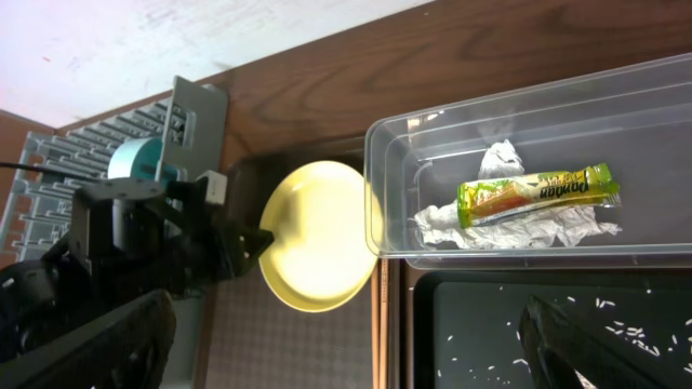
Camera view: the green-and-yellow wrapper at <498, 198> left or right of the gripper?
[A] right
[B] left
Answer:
A
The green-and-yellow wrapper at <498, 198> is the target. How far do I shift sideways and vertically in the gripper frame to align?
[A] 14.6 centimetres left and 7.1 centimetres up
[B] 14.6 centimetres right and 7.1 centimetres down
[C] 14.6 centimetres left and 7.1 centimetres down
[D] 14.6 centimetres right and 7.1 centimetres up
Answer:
B
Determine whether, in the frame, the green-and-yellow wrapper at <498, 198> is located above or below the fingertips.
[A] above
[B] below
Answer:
A
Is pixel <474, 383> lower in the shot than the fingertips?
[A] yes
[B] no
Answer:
A
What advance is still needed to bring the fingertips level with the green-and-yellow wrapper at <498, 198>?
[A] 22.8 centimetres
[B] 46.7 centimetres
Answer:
A
